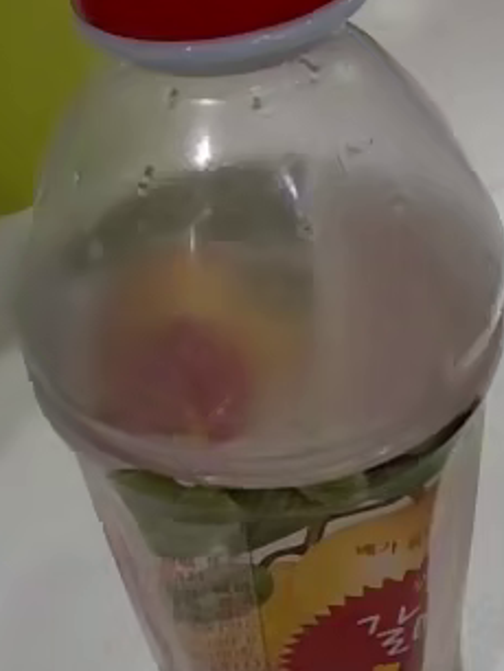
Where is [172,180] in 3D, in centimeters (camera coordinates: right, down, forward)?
(-0.9, -1.7, 9.2)

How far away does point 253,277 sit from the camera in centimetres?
9.4

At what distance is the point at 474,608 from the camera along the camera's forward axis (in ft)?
0.777

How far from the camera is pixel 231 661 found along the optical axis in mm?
138

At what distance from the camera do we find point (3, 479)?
28.6cm

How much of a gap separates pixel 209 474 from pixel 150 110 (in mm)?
43

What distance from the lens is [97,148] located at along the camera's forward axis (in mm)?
97

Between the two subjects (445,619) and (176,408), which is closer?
(176,408)

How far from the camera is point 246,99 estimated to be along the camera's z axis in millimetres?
89

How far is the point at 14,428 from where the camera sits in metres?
0.300

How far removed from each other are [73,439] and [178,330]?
0.087 feet

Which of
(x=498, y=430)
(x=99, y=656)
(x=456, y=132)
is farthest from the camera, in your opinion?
(x=456, y=132)

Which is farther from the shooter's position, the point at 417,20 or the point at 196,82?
the point at 417,20

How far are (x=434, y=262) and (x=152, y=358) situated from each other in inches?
1.36

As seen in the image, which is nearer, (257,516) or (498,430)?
(257,516)

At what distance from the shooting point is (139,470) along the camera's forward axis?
4.24 inches

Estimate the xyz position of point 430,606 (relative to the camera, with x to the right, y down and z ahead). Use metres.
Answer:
(0.027, 0.041, 0.135)

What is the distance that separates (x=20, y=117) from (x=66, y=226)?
0.928 ft

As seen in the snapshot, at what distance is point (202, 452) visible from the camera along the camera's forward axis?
10.3 cm

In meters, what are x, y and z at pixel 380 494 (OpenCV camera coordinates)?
(0.016, 0.019, 0.108)

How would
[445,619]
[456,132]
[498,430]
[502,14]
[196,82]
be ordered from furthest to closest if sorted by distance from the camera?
1. [502,14]
2. [456,132]
3. [498,430]
4. [445,619]
5. [196,82]

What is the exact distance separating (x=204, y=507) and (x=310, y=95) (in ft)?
0.169

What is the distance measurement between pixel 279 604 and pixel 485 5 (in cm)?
44.8
